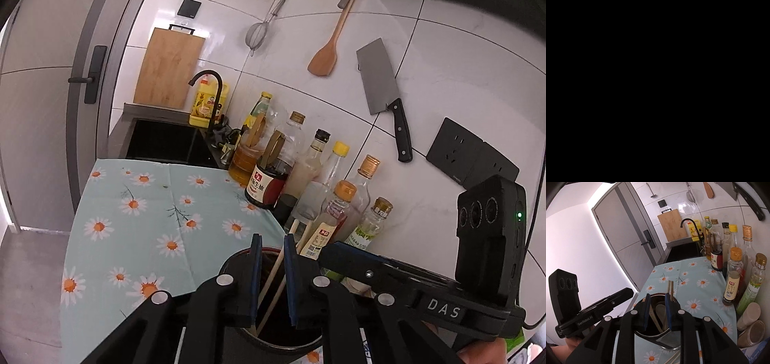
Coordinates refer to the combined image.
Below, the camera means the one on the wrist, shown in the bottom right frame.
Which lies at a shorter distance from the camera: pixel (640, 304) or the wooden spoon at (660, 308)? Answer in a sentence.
Pixel (640, 304) is nearer.
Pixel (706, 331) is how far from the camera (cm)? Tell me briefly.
Approximately 4.7 cm.
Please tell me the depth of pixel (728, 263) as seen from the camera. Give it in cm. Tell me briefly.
Close to 17.4 cm.
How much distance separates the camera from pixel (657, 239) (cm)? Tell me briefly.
106.7 cm from the camera.
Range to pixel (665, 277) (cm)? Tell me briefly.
Around 52.2 cm.
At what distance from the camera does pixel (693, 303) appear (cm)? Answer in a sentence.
The depth is 30.0 cm.
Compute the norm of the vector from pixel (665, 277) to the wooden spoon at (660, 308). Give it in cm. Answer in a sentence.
I'd say 33.4 cm.
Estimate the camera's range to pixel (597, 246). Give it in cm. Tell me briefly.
Roughly 118.1 cm from the viewpoint.
